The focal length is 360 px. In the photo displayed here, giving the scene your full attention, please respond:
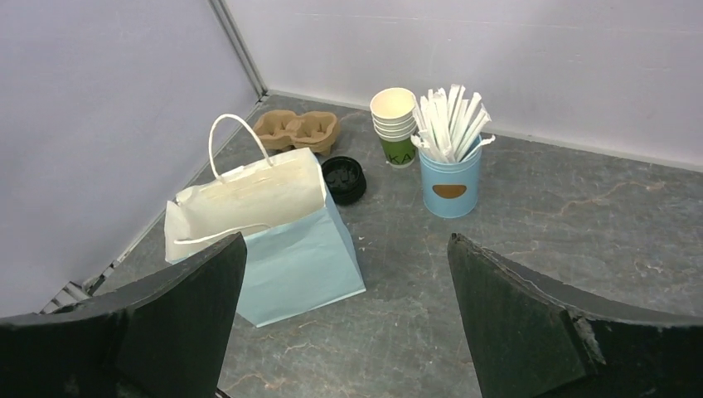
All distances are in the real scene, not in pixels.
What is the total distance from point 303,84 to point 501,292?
102.3 centimetres

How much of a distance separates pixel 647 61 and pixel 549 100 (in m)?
0.162

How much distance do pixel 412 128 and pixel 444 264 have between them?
0.269 m

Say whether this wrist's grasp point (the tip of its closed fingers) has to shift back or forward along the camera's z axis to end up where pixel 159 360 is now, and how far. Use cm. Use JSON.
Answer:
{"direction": "back", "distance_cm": 6.8}

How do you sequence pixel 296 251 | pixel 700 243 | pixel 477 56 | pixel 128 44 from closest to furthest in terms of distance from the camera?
pixel 296 251, pixel 700 243, pixel 477 56, pixel 128 44

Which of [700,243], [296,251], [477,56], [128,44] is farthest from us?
[128,44]

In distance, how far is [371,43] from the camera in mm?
816

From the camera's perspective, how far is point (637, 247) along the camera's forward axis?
58.6 cm

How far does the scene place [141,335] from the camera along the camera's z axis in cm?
7.5

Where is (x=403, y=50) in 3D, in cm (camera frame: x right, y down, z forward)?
(11.8, -33.1, 78.8)

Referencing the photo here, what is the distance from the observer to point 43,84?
2.225 feet

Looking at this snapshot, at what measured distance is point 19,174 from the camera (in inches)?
26.96

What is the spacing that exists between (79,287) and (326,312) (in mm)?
599

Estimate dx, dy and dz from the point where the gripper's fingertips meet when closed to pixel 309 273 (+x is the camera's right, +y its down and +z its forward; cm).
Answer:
(-5.9, 9.3, 39.2)

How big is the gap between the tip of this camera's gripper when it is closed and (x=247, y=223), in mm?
469

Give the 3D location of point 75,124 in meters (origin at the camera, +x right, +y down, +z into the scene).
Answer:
(-0.572, -0.158, 0.741)

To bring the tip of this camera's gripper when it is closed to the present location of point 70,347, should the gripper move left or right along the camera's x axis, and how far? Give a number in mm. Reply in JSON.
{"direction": "left", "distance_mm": 43}

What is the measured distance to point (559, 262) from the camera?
600 mm

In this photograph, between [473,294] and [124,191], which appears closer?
[473,294]

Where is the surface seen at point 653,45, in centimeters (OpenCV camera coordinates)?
(47.5, -24.3, 55.6)

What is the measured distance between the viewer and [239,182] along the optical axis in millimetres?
528

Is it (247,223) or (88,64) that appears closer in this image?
(247,223)

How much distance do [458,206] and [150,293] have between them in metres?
0.633

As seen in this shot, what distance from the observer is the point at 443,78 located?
0.791 m

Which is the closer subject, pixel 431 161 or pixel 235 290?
pixel 235 290

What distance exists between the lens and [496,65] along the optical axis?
70.9 centimetres
